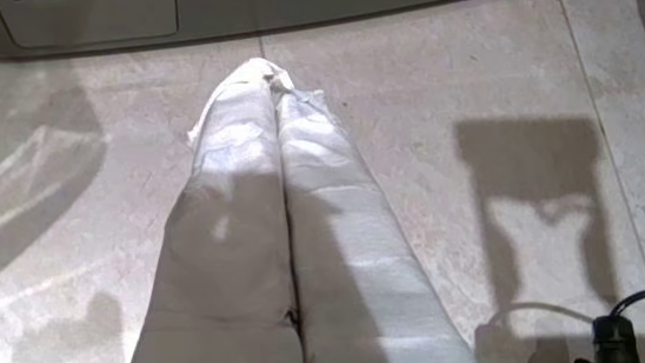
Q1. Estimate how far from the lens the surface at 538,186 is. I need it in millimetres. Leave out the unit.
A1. 792

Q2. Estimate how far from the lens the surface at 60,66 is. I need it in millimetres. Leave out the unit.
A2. 754

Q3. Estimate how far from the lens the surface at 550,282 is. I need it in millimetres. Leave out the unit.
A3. 762

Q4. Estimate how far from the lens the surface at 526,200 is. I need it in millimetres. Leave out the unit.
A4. 786

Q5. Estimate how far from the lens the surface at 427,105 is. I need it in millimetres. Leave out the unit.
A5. 803

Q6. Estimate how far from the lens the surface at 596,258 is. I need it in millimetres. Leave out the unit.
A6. 777

